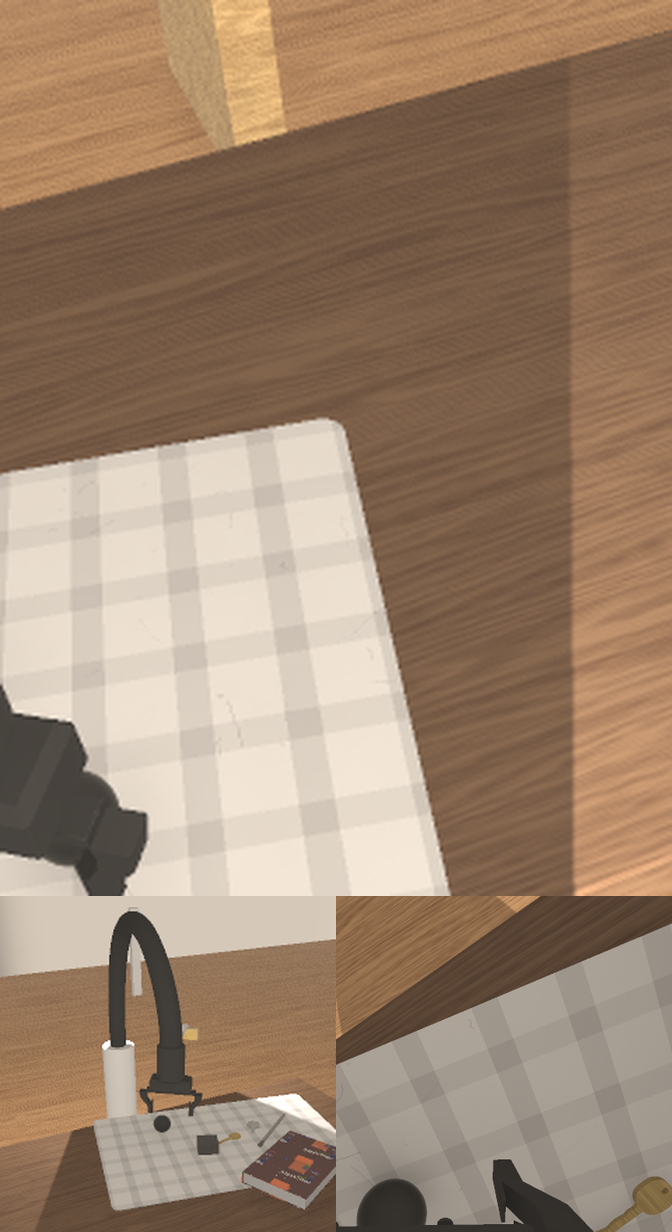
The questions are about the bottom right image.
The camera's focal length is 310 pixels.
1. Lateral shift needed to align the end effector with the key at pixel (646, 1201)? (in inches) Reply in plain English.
Laterally, the key at pixel (646, 1201) lies away from the gripper tips by 5.1 inches right.
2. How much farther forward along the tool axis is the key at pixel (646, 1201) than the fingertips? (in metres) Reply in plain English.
Counting only the direction the gripper points, the key at pixel (646, 1201) is ahead of the jaw tips by 0.020 metres.
